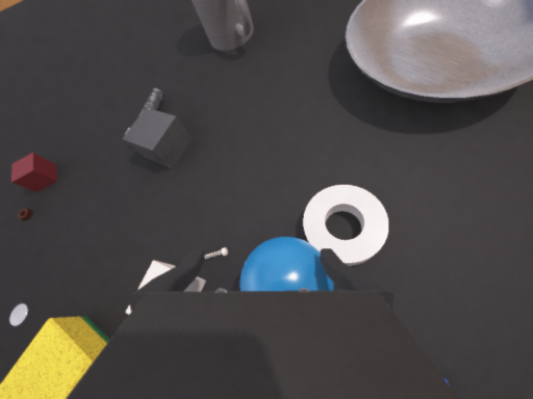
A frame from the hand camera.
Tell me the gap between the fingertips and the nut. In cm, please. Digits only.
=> 33.3
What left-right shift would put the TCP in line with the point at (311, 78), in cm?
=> right by 6.0
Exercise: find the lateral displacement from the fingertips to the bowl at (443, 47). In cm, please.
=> right by 19.9
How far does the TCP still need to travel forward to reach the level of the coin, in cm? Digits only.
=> 8.1
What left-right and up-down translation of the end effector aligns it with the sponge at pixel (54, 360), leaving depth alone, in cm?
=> left by 16.5, down by 9.7
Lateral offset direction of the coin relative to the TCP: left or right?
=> left
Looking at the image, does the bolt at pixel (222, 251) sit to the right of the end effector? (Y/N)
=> N
